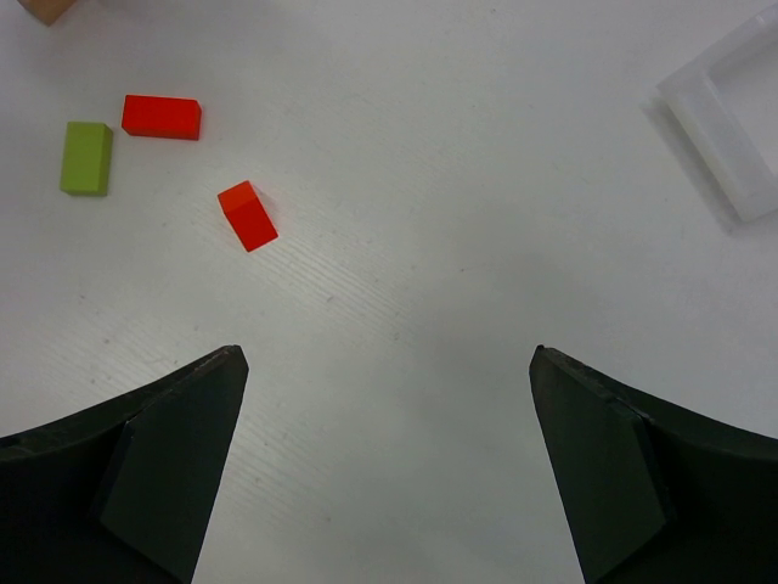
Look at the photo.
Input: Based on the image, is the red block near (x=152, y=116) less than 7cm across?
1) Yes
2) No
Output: 1
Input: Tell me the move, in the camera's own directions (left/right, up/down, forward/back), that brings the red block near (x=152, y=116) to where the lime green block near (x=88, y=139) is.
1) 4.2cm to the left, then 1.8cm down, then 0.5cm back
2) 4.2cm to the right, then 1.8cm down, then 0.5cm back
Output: 1
